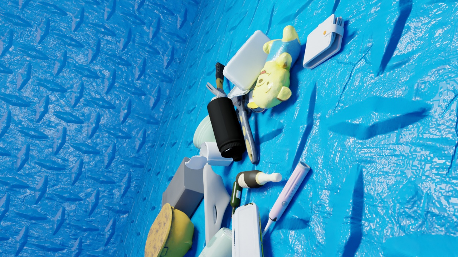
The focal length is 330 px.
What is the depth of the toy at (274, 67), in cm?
88.3
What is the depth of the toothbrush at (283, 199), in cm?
70.7
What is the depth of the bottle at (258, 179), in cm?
81.3
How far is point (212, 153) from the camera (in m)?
1.009
